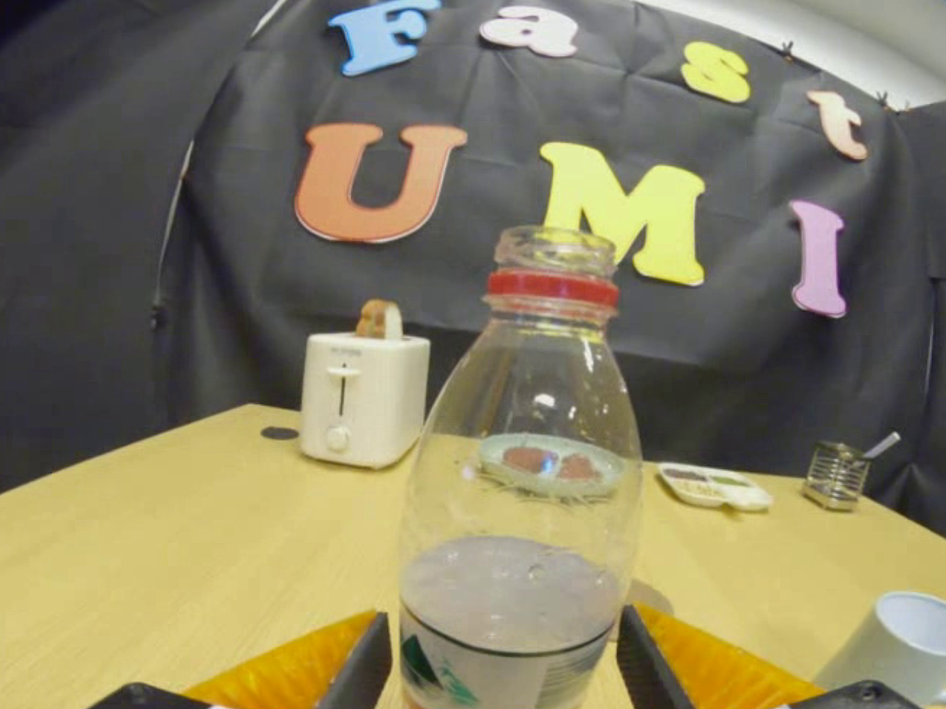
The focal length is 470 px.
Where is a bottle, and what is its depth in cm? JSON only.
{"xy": [513, 532], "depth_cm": 10.4}
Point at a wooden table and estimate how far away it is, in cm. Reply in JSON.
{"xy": [145, 560], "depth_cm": 25.6}
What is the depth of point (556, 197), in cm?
78.3
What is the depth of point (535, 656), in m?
0.103
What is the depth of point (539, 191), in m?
0.779
